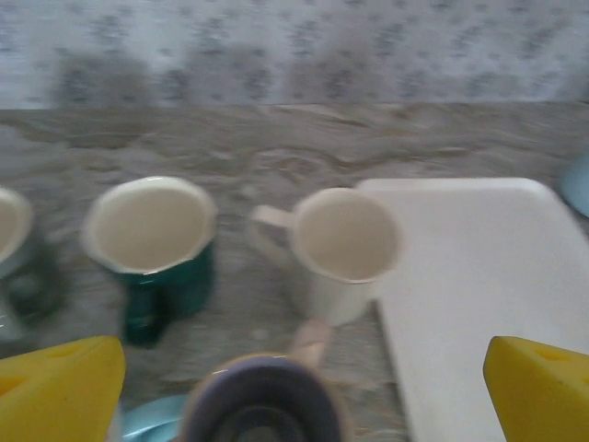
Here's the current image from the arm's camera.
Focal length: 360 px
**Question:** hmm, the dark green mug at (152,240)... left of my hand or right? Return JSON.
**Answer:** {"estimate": "left"}

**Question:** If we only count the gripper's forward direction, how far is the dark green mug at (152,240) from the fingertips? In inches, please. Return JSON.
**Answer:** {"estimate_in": 6.1}

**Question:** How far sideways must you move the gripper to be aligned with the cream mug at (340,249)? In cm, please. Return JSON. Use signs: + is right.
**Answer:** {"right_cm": 2.9}

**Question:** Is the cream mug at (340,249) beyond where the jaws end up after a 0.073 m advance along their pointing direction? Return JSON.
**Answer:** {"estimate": true}

